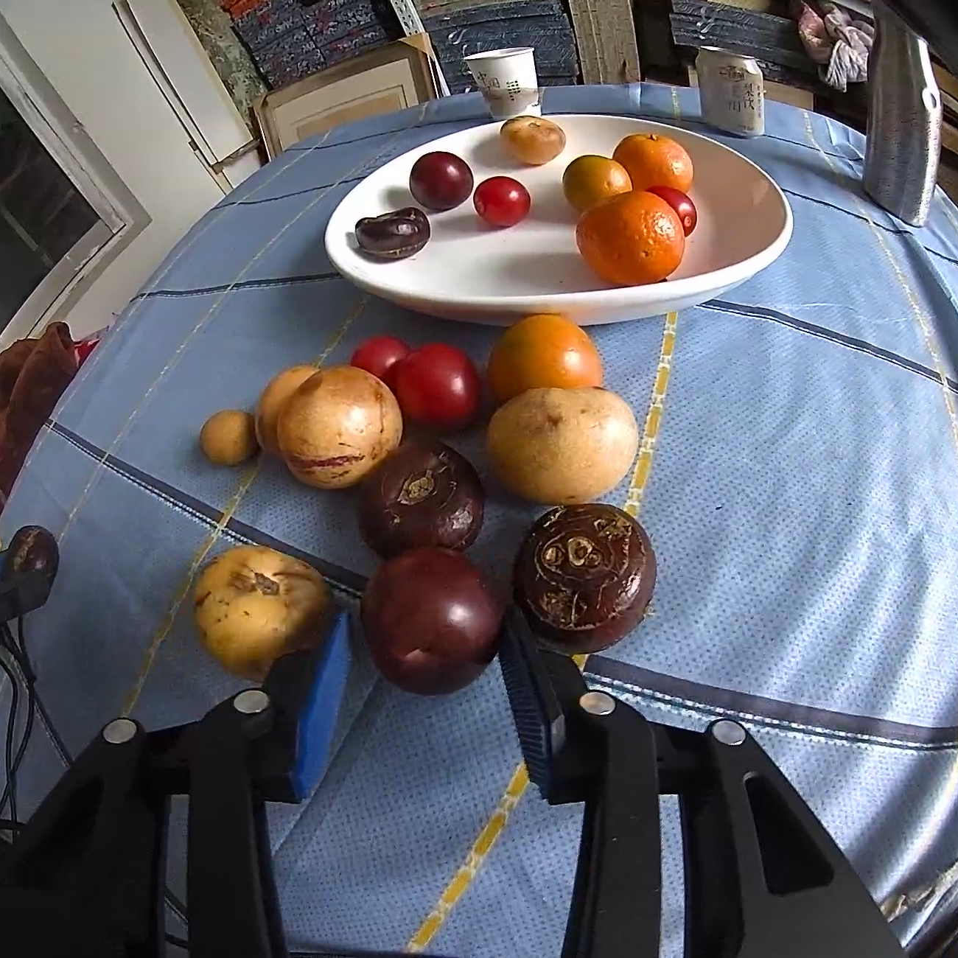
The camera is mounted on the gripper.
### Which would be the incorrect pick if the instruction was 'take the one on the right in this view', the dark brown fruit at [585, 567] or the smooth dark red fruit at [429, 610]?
The smooth dark red fruit

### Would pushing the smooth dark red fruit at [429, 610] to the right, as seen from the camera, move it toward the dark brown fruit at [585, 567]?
Yes

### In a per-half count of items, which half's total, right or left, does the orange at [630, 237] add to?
Right

